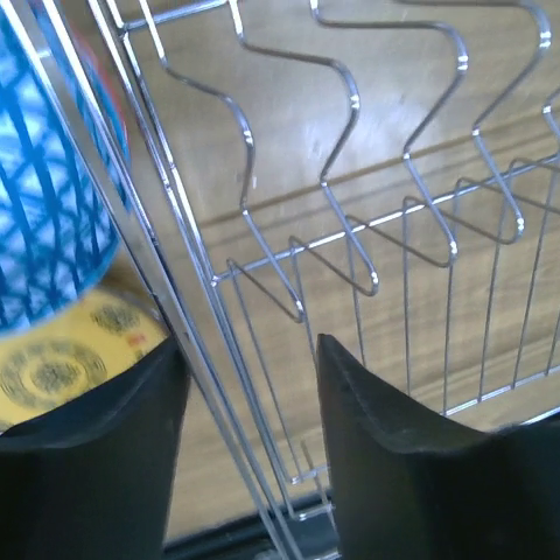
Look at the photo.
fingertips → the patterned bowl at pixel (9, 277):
9.6 centimeters
